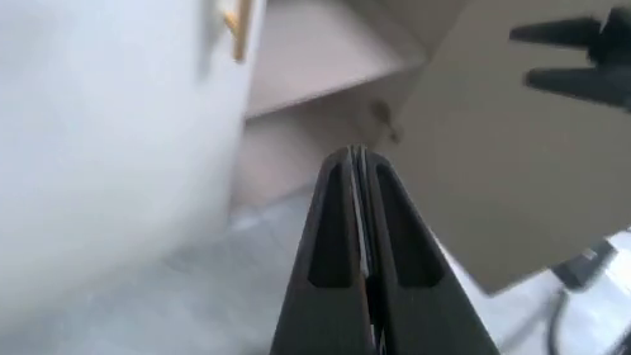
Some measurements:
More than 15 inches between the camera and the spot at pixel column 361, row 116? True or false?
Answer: true
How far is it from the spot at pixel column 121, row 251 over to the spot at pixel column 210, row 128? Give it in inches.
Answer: 10.6 inches
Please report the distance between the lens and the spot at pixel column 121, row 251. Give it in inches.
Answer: 24.7 inches
